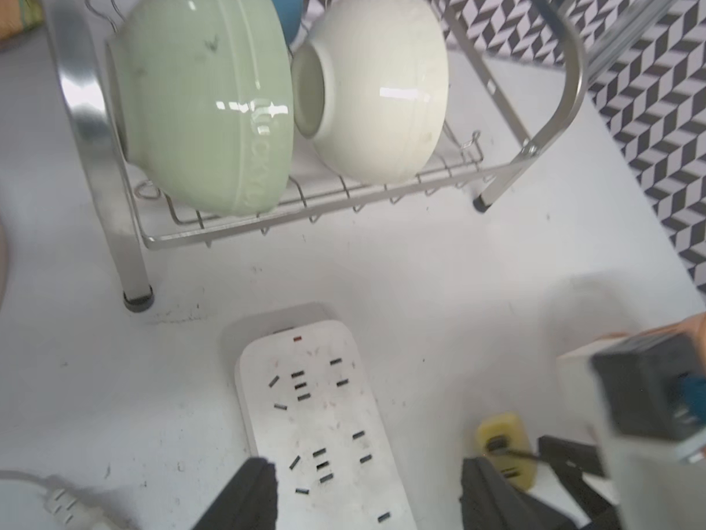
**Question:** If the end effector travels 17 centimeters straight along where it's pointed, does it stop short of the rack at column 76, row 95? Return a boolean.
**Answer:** False

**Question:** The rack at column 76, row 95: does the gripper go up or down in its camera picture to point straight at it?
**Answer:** Up, in the image.

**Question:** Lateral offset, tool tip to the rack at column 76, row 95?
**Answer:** Estimate: 9.0 centimeters to the left.

